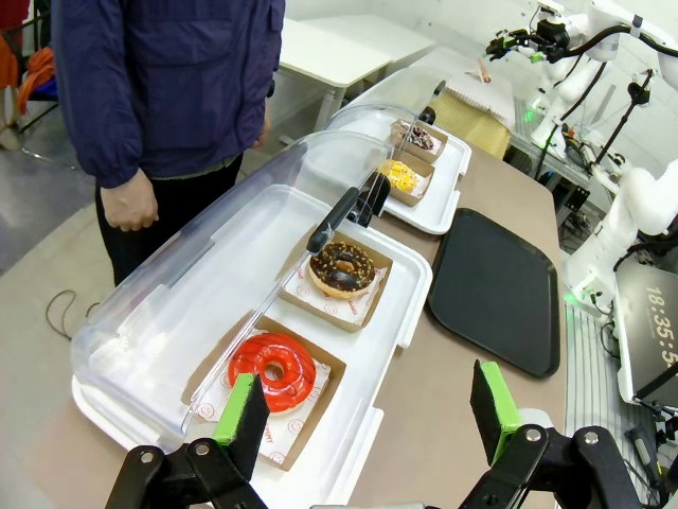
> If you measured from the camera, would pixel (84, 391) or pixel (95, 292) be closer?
pixel (84, 391)
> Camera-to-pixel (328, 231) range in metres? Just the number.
0.31
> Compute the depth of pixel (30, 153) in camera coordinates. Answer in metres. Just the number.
1.63
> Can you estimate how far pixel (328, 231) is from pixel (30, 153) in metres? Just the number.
2.28
